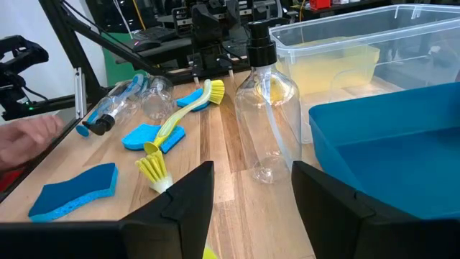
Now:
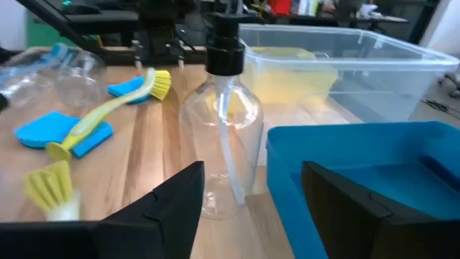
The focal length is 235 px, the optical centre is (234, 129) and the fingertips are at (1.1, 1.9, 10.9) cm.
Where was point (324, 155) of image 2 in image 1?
[366, 127]
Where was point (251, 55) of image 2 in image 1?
[283, 48]
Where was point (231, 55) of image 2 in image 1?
[265, 50]
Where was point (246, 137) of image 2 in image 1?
[288, 113]
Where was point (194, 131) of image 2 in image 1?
[245, 112]
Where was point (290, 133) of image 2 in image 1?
[329, 110]
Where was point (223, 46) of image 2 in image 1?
[259, 44]
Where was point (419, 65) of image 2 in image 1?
[457, 22]
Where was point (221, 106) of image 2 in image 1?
[264, 90]
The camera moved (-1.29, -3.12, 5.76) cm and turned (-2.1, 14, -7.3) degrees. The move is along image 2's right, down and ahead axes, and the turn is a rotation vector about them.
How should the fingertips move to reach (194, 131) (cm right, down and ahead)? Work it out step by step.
Match in image 1: (245, 112)
Lens distortion: small
Without the rotation = (245, 112) rotated by (2.1, -14, 7.3) degrees = (190, 101)
Shift in y = 101 − 131 = -30 px
Pixels from centre = 101 − 129 = -28 px
Depth = (focal length × move down − pixels from centre × move ahead) / shift = (235 × (-3.12) − (-28) × 5.76) / (-30) = (-733.2 − (-161.28)) / (-30) = -571.92 / (-30) = 19.1 cm
Right of the camera = (x − centre x) × depth / focal length = (194 − 234) × 19.1 / 235 = -3.3 cm
Down from the camera = (y − centre y) × depth / focal length = (131 − 129) × 19.1 / 235 = 0.2 cm
From the fingertips = (right, down, depth) − fingertips = (-3.3, 0.2, 19.1) − (1.1, 1.9, 10.9) = (-4.4, -1.7, 8.2) cm
Between the fingers? no
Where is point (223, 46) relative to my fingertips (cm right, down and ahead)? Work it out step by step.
Match in image 1: (259, 44)
Lens distortion: small
Without the rotation = (259, 44) rotated by (2.1, -14, 7.3) degrees = (213, 35)
Shift in y = 35 − 46 = -11 px
Pixels from centre = 35 − 129 = -94 px
Depth = (focal length × move down − pixels from centre × move ahead) / shift = (235 × (-3.12) − (-94) × 5.76) / (-11) = (-733.2 − (-541.44)) / (-11) = -191.76 / (-11) = 17.4 cm
Right of the camera = (x − centre x) × depth / focal length = (223 − 234) × 17.4 / 235 = -0.8 cm
Down from the camera = (y − centre y) × depth / focal length = (46 − 129) × 17.4 / 235 = -6.1 cm
From the fingertips = (right, down, depth) − fingertips = (-0.8, -6.1, 17.4) − (1.1, 1.9, 10.9) = (-1.9, -8.0, 6.5) cm
Between the fingers? no
